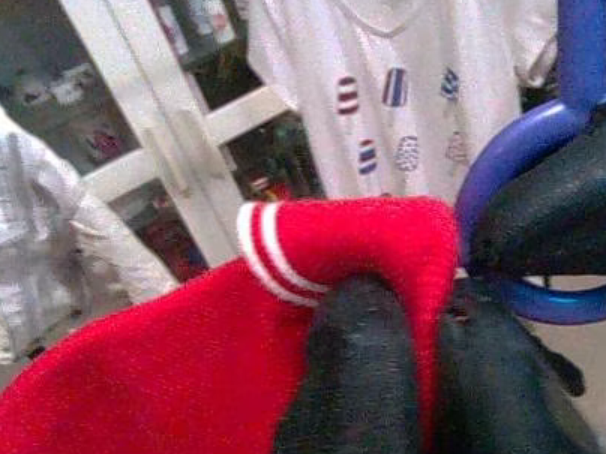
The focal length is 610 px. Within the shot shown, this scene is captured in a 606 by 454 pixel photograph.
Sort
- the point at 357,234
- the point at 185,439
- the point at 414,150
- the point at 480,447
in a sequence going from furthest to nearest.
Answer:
the point at 414,150 > the point at 185,439 > the point at 357,234 > the point at 480,447

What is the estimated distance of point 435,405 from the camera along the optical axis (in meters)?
0.071

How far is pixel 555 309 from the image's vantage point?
0.348ft

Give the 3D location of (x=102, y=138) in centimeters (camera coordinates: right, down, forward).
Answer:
(-36.5, -16.0, 116.5)

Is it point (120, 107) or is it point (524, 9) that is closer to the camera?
point (524, 9)

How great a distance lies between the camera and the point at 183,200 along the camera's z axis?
45.70 inches

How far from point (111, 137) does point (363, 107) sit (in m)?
0.543

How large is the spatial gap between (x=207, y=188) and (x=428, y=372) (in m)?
1.121

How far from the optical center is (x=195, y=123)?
1.117 metres

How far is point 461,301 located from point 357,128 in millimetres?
798

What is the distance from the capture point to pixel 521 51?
75.8cm

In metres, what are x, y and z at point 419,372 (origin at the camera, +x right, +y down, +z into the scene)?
(0.014, 0.017, 0.070)

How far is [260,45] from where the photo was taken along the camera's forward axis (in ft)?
2.754

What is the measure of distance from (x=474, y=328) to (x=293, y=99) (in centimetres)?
81.4

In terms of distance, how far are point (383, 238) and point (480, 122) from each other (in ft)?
2.567

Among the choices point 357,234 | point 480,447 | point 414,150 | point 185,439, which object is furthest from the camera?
point 414,150

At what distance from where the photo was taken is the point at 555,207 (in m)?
0.092

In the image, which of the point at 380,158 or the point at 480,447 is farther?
the point at 380,158

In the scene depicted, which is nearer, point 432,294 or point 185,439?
point 432,294

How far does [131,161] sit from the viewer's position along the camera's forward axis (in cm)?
110.8

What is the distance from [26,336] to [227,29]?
26.88 inches

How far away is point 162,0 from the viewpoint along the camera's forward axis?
1.116m

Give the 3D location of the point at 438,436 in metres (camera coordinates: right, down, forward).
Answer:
(0.016, 0.024, 0.068)
